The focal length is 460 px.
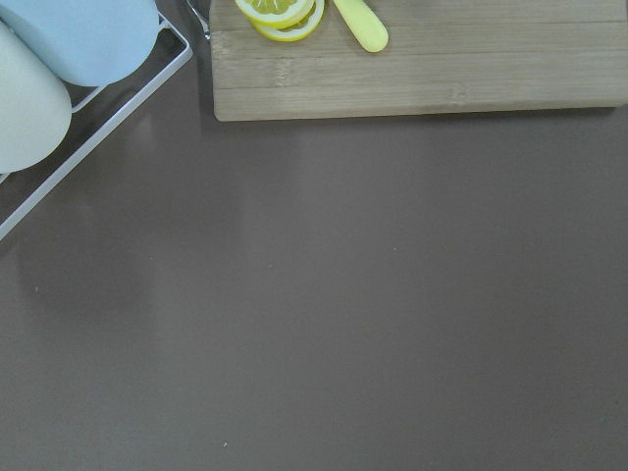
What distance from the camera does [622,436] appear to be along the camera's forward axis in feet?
1.220

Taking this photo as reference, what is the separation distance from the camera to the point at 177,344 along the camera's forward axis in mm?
355

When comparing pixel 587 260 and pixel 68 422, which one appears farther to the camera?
pixel 587 260

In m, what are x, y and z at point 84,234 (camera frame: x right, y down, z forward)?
(-0.177, -0.003, 0.352)

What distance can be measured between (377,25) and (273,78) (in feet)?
0.288

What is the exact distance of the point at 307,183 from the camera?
36.2cm

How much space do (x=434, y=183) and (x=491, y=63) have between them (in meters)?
0.103

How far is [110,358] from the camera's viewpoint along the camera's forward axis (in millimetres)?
352

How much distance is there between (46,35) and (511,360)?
0.387 metres

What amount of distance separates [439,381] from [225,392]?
17.0 cm

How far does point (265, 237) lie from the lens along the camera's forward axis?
36.0cm

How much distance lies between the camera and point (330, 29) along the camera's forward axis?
0.349 meters

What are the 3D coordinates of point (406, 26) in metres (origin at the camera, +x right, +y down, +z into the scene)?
(0.072, -0.164, 0.352)

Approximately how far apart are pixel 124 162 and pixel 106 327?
0.129 metres

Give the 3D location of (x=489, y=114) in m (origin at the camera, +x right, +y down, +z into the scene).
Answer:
(0.143, -0.100, 0.371)

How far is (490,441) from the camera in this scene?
366 mm

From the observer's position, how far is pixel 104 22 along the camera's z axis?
24.7 cm

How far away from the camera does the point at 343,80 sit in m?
0.349

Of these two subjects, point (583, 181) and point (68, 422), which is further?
point (583, 181)

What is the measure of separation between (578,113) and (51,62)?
386 mm
